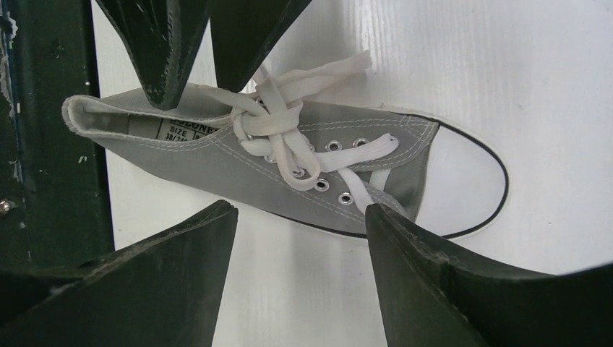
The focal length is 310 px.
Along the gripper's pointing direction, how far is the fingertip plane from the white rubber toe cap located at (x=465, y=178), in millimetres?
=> 28 mm.
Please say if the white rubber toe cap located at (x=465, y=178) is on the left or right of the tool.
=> Right.
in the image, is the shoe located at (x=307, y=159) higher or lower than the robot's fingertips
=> Higher.
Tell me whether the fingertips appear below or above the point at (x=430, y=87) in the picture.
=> Below.
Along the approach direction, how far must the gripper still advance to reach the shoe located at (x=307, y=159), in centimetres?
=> 2.3 cm.
